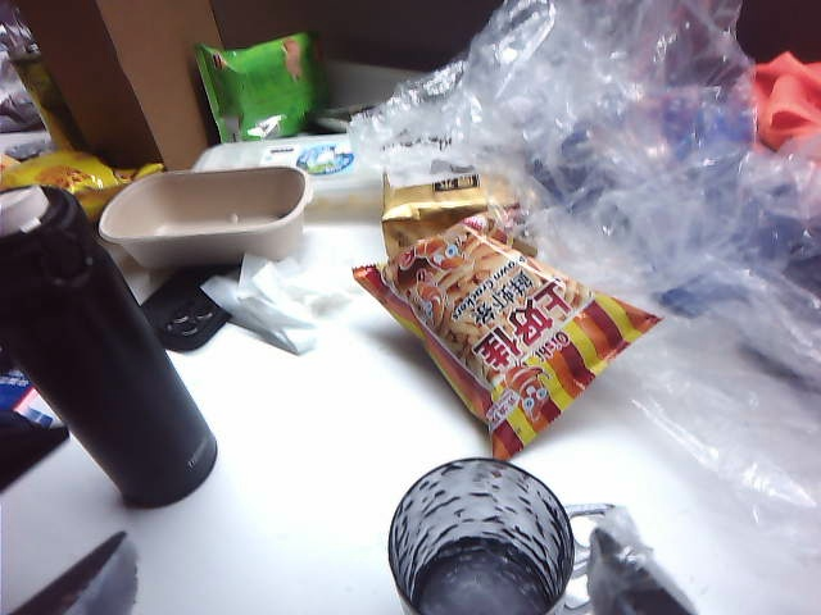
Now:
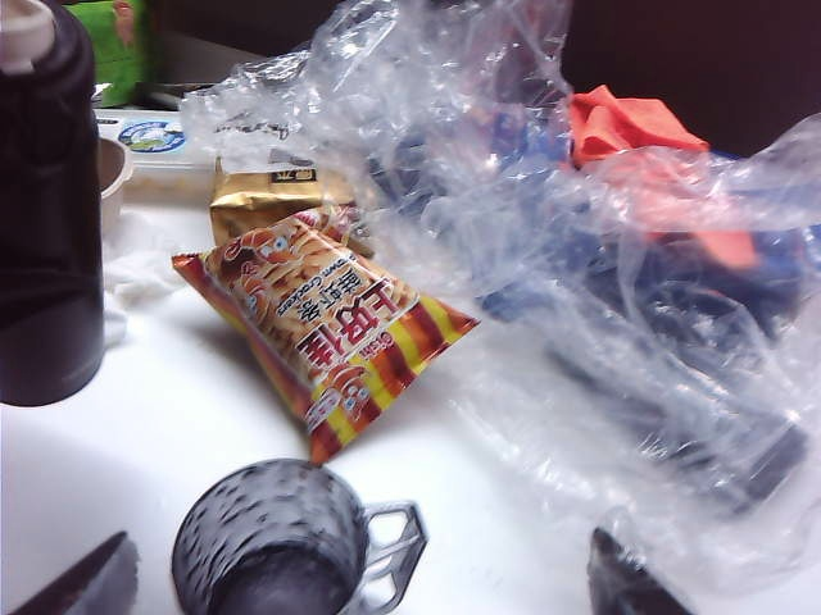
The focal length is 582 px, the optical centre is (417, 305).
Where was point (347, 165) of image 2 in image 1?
[509, 168]
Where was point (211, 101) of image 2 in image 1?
[377, 122]
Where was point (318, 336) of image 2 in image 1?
[494, 338]
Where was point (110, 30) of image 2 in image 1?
[281, 66]
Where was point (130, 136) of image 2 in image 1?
[305, 161]
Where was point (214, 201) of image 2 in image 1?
[385, 215]
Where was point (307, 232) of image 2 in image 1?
[476, 237]
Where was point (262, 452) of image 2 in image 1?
[448, 451]
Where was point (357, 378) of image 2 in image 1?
[534, 379]
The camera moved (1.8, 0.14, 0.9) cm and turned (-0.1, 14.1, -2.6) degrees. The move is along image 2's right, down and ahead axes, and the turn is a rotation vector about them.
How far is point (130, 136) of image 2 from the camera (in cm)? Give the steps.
Match in image 1: (305, 161)
Lens distortion: small
Without the rotation = (305, 161) rotated by (0.1, -14.1, 2.6) degrees = (153, 139)
Parallax in x = 153 - 130 = 23 px
Pixels from centre = 153 - 417 = -264 px
Depth = (focal length * move right - pixels from centre * move ahead) / parallax = (582 * 1.8 - (-264) * 0.9) / 23 = (1047.6 - (-237.6)) / 23 = 1285.2 / 23 = 55.9 cm
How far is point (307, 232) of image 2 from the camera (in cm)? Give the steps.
Match in image 1: (476, 237)
Lens distortion: small
Without the rotation = (476, 237) rotated by (0.1, -14.1, 2.6) degrees = (335, 235)
Parallax in x = 335 - 307 = 28 px
Pixels from centre = 335 - 417 = -82 px
Depth = (focal length * move right - pixels from centre * move ahead) / parallax = (582 * 1.8 - (-82) * 0.9) / 28 = (1047.6 - (-73.8)) / 28 = 1121.4 / 28 = 40.1 cm
